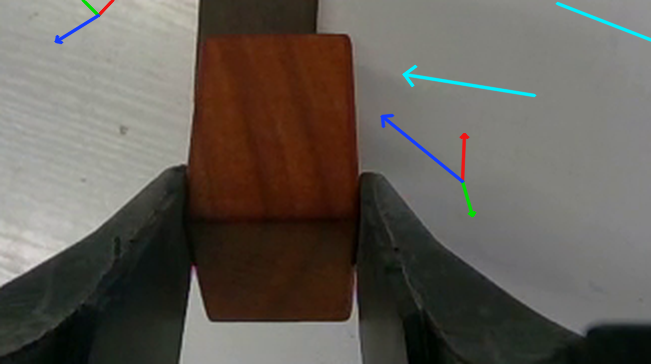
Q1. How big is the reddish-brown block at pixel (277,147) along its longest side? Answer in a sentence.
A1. The object referred to as the reddish-brown block at pixel (277,147) is roughly 5.8 cm long.

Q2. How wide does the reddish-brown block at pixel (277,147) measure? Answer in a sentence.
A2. Measured across, the reddish-brown block at pixel (277,147) comes to 2.9 cm.

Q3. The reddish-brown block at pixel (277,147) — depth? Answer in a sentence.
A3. Looking through the camera, the reddish-brown block at pixel (277,147) is about 13.9 cm away.

